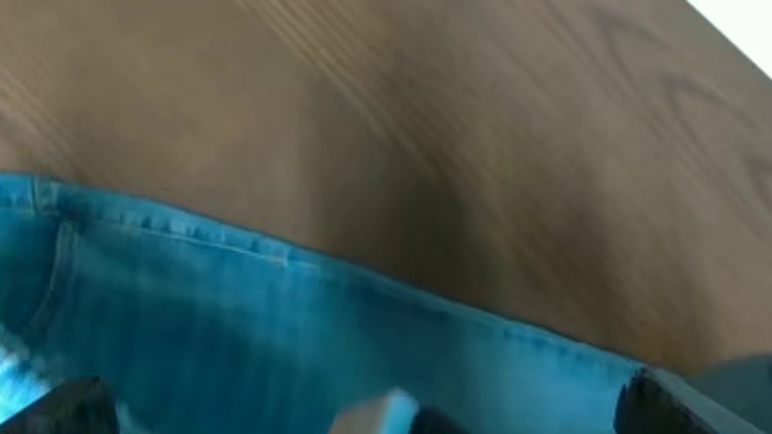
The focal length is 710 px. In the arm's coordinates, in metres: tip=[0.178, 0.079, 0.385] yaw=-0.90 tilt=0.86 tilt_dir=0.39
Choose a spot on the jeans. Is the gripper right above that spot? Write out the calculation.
Jeans: pixel (18, 282)
Spot straight below the gripper: (172, 420)
Offset right in the image ≈ -0.102 m
Offset up in the image ≈ 0.080 m
Image right, in the arm's axes = (cos(yaw), sin(yaw)) = (cos(-0.90), sin(-0.90)) = (0.622, -0.783)
Image up, in the arm's axes = (-sin(yaw), cos(yaw)) = (0.783, 0.622)
Move = offset right × image right + offset up × image up = -0.102 × (0.622, -0.783) + 0.080 × (0.783, 0.622) = (-0.001, 0.130) m
New position = tip + move = (0.178, 0.079) + (-0.001, 0.130) = (0.177, 0.209) m
Distance to move = √((-0.001)² + 0.130²) = 0.130 m
Lined up (within 0.02 m)? 0.130 ≥ 0.02, so no
